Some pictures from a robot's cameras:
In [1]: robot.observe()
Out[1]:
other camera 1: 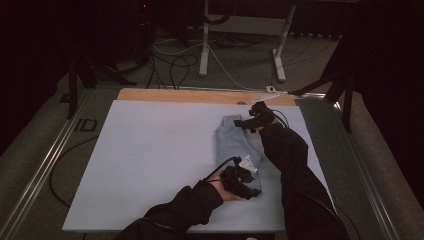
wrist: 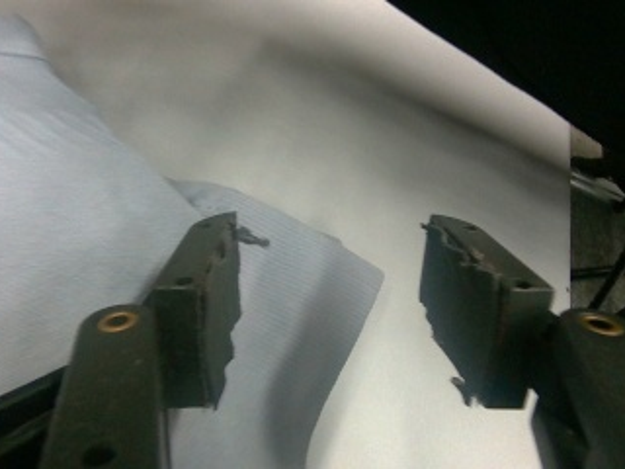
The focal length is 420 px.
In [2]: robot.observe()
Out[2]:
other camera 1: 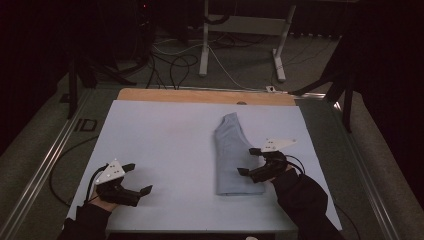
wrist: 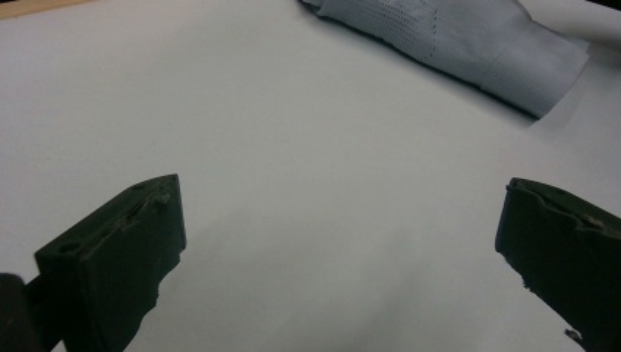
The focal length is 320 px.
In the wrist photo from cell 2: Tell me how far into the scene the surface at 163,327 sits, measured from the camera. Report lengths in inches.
5.1 inches

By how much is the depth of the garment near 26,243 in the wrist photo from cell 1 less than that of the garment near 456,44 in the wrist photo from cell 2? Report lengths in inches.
5.3 inches

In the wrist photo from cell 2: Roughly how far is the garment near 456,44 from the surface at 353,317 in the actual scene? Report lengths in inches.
9.4 inches

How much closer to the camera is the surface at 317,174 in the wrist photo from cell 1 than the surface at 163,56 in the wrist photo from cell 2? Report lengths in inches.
3.2 inches

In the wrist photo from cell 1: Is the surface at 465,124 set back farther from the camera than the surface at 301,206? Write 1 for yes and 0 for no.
1

